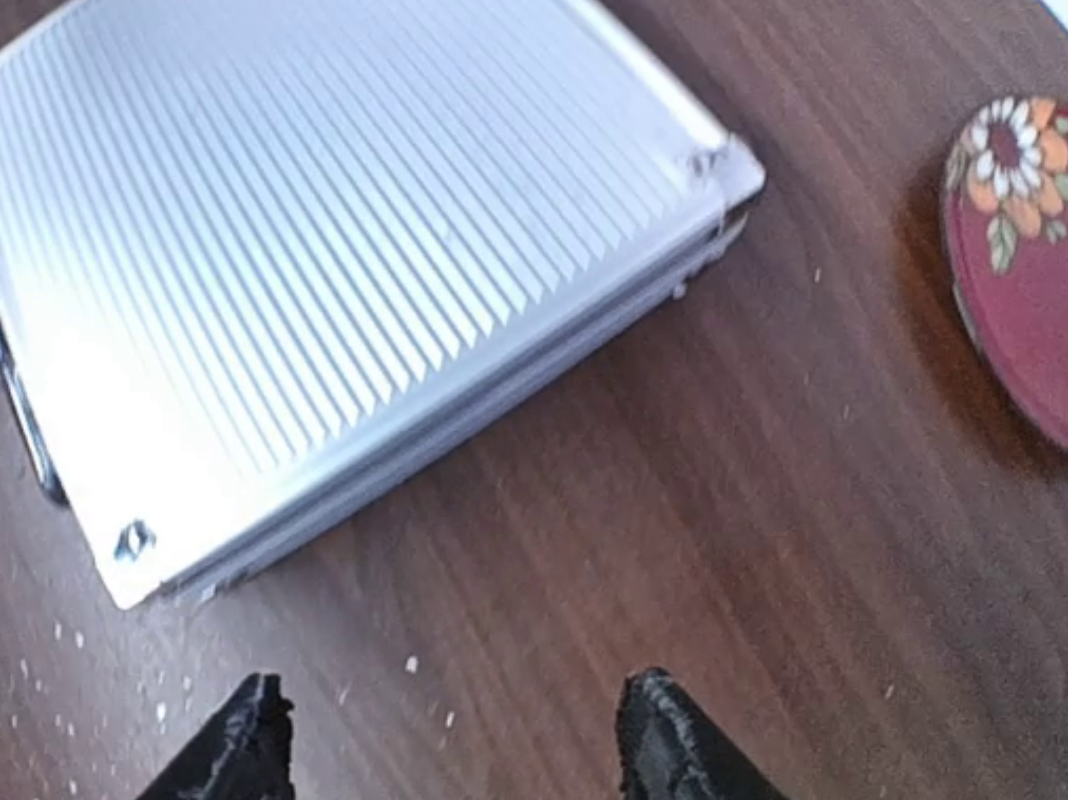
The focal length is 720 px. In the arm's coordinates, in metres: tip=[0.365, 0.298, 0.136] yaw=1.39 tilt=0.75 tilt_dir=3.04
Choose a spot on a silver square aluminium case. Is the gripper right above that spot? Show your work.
Silver square aluminium case: pixel (336, 172)
Spot straight below the gripper: (482, 630)
Offset right in the image ≈ -0.033 m
Offset up in the image ≈ 0.121 m
Image right, in the arm's axes = (cos(yaw), sin(yaw)) = (cos(1.39), sin(1.39)) = (0.180, 0.984)
Image up, in the arm's axes = (-sin(yaw), cos(yaw)) = (-0.984, 0.180)
Move = offset right * image right + offset up * image up = -0.033 * (0.180, 0.984) + 0.121 * (-0.984, 0.180) = (-0.125, -0.011) m
Target = tip + move = (0.365, 0.298) + (-0.125, -0.011) = (0.240, 0.287) m
Distance to move = sqrt((-0.125)^2 + (-0.011)^2) = 0.125 m
Lined up (within 0.02 m)? 0.125 >= 0.02, so no
